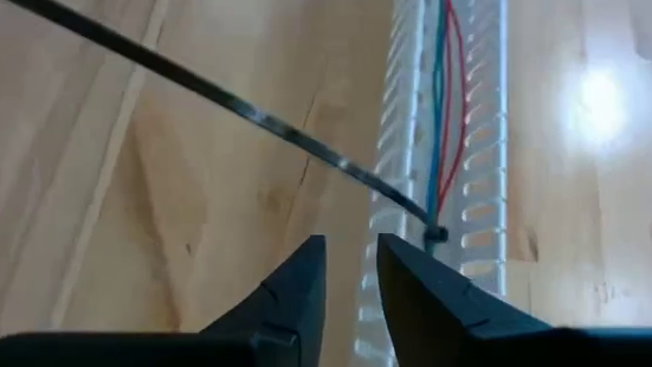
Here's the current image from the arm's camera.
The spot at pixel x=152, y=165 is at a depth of 18.7 cm.
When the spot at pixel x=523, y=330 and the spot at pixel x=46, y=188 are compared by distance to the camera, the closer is the spot at pixel x=523, y=330.
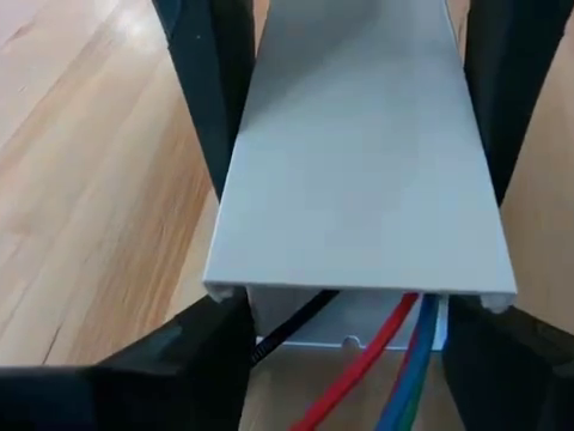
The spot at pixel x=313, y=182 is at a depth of 7.5 cm.
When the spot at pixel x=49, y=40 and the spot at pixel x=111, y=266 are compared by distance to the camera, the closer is the spot at pixel x=111, y=266.
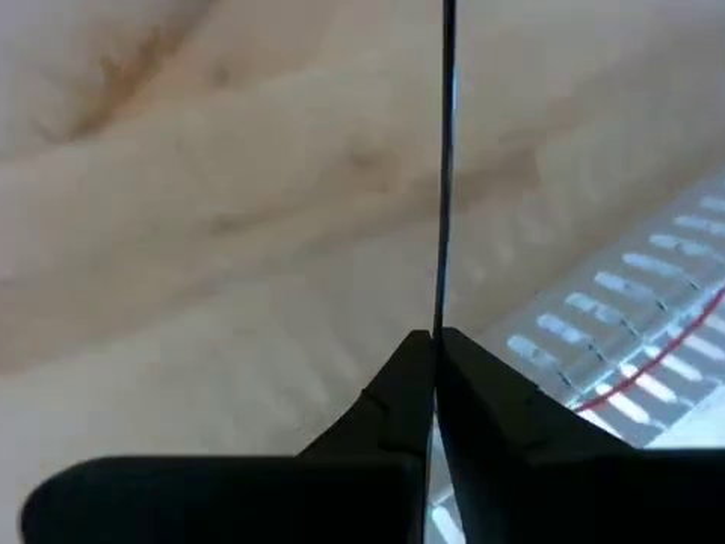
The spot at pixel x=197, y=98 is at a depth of 13.0 cm.
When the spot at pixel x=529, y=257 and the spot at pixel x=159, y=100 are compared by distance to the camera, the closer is the spot at pixel x=159, y=100.
